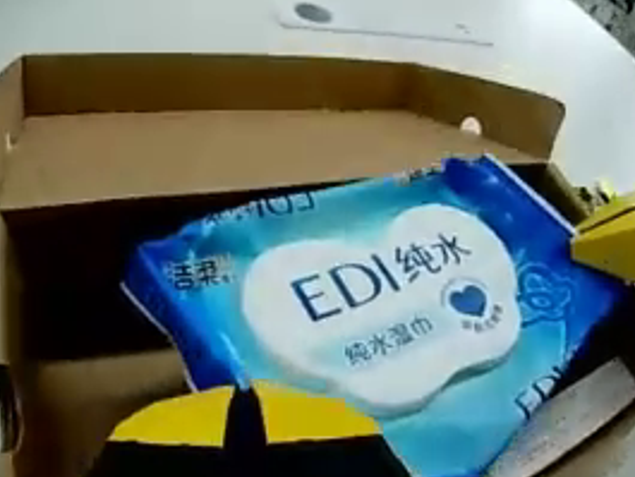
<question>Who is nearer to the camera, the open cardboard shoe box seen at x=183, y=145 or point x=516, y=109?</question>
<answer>the open cardboard shoe box seen at x=183, y=145</answer>
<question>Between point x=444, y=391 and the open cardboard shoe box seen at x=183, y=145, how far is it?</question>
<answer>about 0.178 m</answer>
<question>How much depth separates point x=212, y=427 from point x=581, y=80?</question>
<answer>about 0.520 m</answer>
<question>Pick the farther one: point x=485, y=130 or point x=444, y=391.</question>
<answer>point x=485, y=130</answer>
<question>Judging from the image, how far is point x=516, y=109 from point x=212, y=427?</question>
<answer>about 0.289 m</answer>
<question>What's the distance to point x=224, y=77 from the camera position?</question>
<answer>about 0.327 m</answer>
